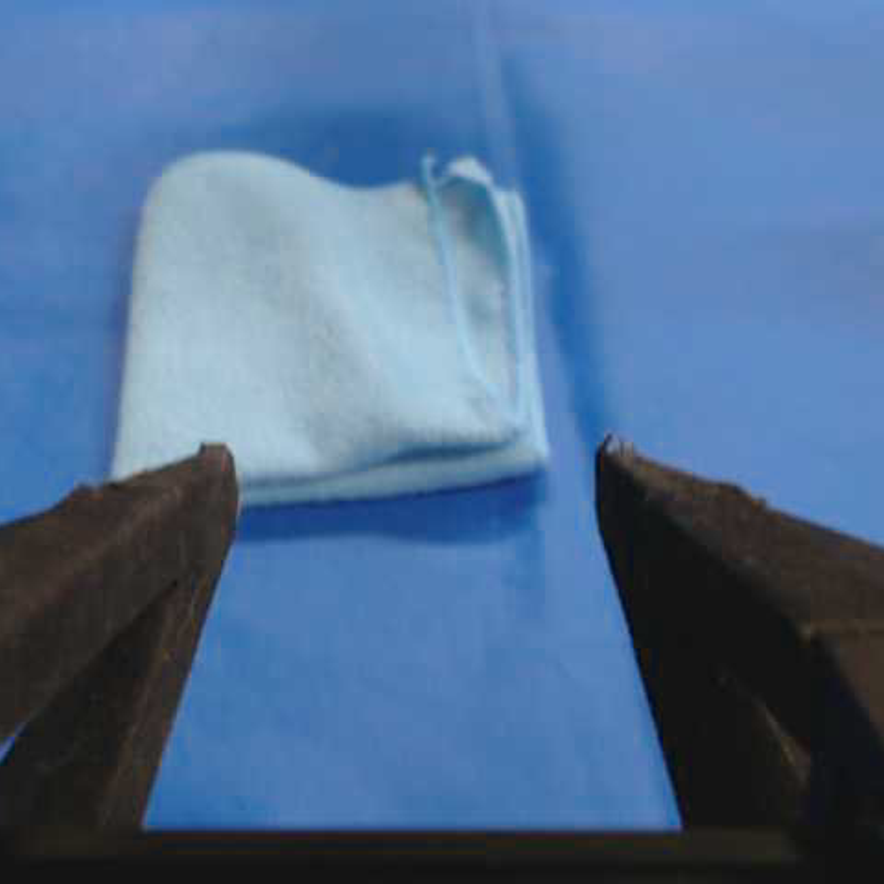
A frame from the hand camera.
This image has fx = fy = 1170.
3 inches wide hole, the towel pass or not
no
